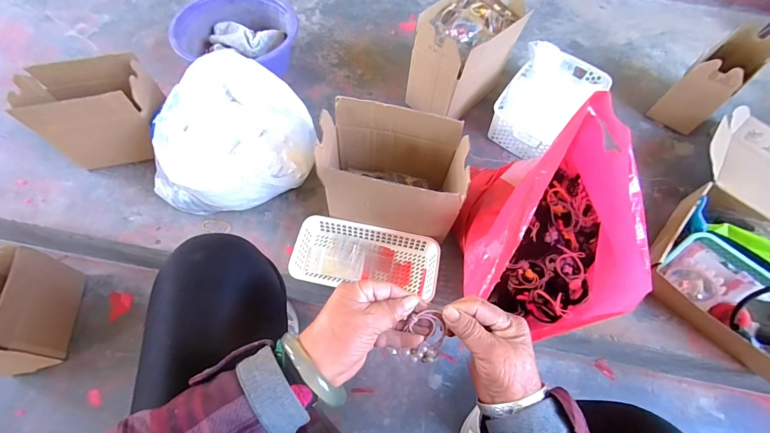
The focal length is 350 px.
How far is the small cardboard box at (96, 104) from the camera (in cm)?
71.2
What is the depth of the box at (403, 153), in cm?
62.9
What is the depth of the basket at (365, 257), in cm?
67.0
